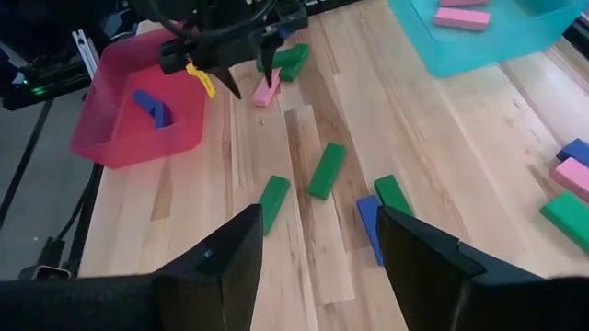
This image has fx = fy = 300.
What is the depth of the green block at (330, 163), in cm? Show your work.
Actual size ~ 7.9 cm
Edges: (316, 197), (339, 143)
Size in pixels = sqrt((339 - 316)**2 + (197 - 143)**2) = 59 px
Distance = focal length * actual size / size in pixels = 300 * 7.9 / 59 = 40.2 cm
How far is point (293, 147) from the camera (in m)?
0.425
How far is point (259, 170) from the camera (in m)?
0.418
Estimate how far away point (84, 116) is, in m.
0.470
